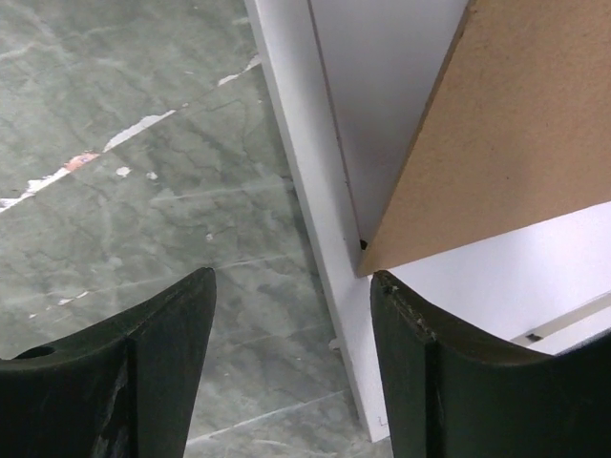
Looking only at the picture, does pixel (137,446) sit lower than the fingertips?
yes
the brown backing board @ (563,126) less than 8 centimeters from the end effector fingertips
no
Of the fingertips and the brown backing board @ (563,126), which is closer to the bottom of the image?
the fingertips
